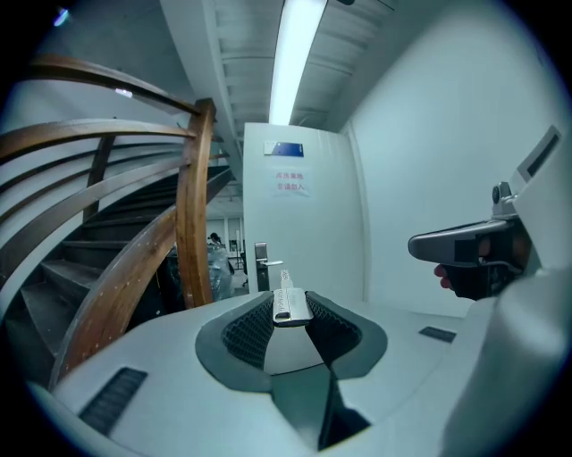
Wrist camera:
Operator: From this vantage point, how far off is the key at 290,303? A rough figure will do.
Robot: The key at 290,303 sits about 4 inches away.
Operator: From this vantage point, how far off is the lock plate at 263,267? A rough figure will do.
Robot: The lock plate at 263,267 sits about 31 inches away.
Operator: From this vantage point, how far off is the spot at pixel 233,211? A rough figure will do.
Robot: The spot at pixel 233,211 sits about 126 inches away.
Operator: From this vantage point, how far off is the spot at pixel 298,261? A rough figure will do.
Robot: The spot at pixel 298,261 sits about 33 inches away.
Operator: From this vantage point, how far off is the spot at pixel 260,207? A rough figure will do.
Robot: The spot at pixel 260,207 sits about 32 inches away.
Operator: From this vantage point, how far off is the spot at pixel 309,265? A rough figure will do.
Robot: The spot at pixel 309,265 sits about 34 inches away.
